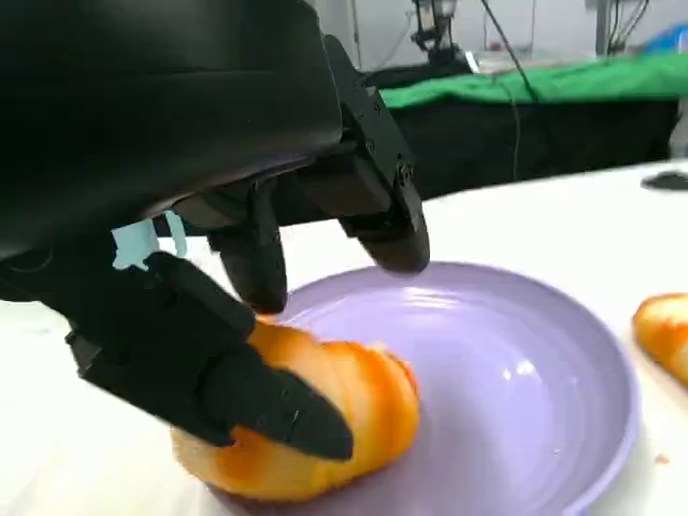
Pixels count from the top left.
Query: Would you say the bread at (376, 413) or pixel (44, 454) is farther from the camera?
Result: pixel (44, 454)
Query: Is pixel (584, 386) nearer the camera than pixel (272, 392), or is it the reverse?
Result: pixel (272, 392)
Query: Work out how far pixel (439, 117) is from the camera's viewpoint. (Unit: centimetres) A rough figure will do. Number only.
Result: 74
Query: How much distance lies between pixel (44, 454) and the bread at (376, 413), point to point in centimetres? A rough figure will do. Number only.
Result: 18
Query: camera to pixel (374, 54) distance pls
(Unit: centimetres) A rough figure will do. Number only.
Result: 194
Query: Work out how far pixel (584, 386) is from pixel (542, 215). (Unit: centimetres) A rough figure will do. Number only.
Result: 26
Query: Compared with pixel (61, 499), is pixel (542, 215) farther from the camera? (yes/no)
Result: Yes.
